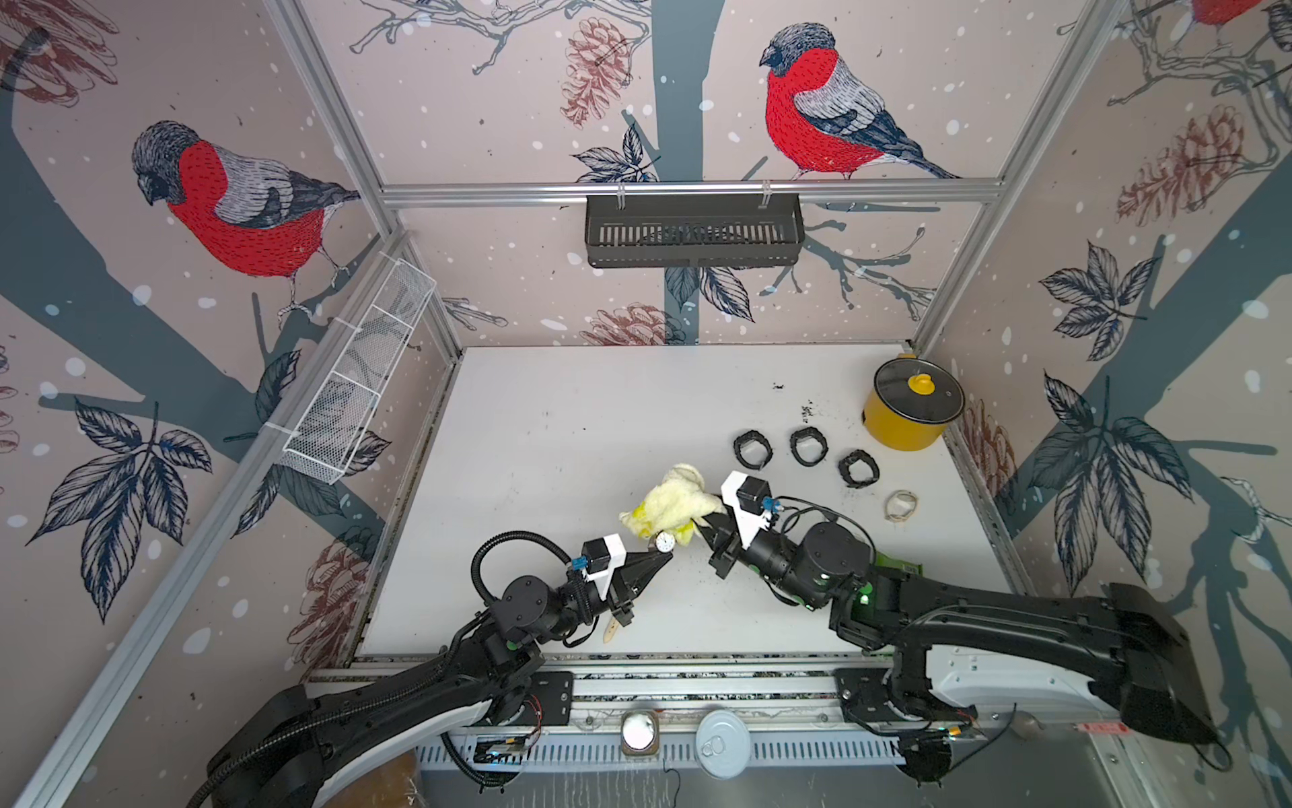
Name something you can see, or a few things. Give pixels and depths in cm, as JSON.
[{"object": "cream strap analog watch", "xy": [899, 504], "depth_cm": 95.9}, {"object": "black hanging wire basket", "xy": [680, 229], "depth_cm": 107.9}, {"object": "yellow pot with glass lid", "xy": [912, 399], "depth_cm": 97.5}, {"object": "glass spice jar silver lid", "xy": [639, 726], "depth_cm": 63.6}]
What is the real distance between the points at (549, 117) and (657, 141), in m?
0.197
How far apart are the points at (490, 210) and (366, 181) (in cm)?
21.8
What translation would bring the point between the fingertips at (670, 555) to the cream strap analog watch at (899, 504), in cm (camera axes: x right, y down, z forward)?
45.4, -0.6, 27.4
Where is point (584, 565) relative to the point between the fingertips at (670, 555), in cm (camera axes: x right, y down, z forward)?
-10.5, -2.1, -9.7
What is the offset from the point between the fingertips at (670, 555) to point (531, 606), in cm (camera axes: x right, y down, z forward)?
-16.5, 2.3, -11.1
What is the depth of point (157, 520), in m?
0.555
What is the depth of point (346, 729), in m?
0.473
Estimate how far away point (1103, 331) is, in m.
0.711
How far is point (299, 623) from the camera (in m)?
0.762
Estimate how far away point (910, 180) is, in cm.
94.7
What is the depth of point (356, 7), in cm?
73.8
